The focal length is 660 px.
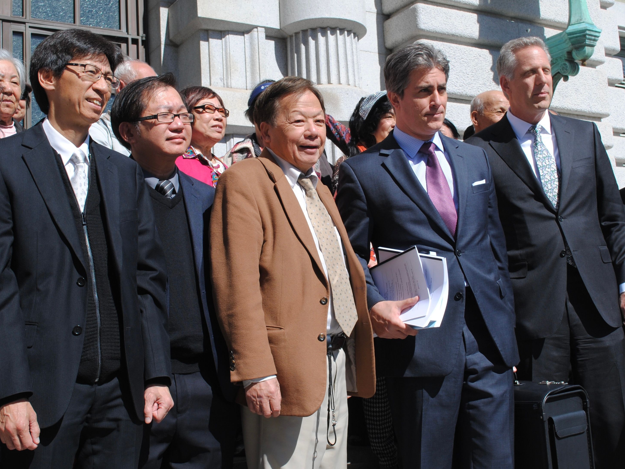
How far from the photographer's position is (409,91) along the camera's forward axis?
3.14 metres

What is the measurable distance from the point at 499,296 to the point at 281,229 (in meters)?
1.05

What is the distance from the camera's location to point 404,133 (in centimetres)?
317

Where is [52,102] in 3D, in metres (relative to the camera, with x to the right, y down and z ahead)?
(-0.99, -0.51, 2.54)

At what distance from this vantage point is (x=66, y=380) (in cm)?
212

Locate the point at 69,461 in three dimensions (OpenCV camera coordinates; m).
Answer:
(-0.78, 0.73, 2.13)

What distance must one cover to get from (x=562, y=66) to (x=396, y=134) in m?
3.84

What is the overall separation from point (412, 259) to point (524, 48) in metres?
1.60

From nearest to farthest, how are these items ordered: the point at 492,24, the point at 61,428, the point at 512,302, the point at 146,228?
the point at 61,428 < the point at 146,228 < the point at 512,302 < the point at 492,24

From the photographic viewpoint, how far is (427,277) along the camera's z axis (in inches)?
105

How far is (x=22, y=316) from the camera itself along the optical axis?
2113mm

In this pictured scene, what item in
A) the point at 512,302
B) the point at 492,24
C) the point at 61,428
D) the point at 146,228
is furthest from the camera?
the point at 492,24

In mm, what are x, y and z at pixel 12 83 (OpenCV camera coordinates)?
(-1756, -880, 3879)

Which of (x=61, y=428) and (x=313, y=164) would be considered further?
(x=313, y=164)

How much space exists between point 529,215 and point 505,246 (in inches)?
9.1

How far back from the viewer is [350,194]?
304 cm

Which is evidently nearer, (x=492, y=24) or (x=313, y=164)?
(x=313, y=164)

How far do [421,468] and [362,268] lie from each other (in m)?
0.87

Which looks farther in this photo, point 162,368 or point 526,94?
point 526,94

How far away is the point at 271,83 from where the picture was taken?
3.65m

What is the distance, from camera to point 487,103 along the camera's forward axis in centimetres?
510

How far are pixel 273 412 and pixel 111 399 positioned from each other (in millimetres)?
571

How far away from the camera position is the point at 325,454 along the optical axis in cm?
264
